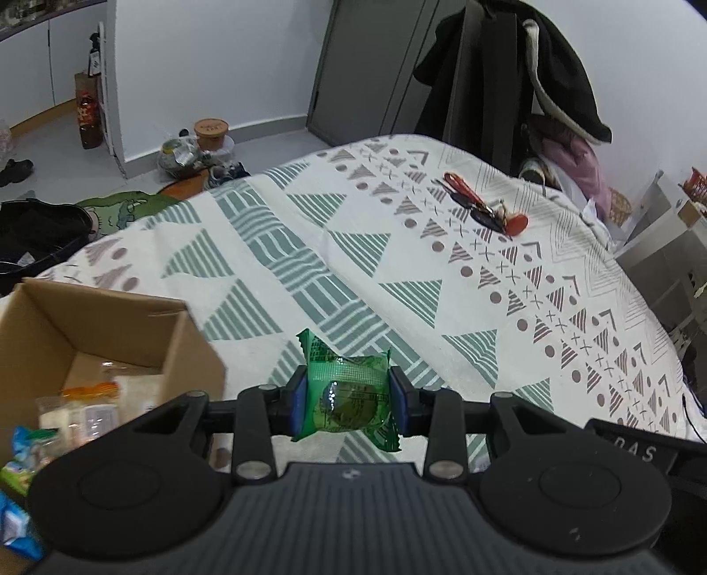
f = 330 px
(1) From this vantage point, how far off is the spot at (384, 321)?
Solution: Maybe 30.7 cm.
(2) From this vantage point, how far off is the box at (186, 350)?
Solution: Maybe 15.0 cm.
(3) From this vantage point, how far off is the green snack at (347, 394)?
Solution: Maybe 13.2 cm.
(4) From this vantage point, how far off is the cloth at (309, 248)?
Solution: Maybe 34.7 cm.
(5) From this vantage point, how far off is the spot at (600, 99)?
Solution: Maybe 59.3 cm.
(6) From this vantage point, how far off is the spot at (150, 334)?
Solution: Maybe 17.6 cm.
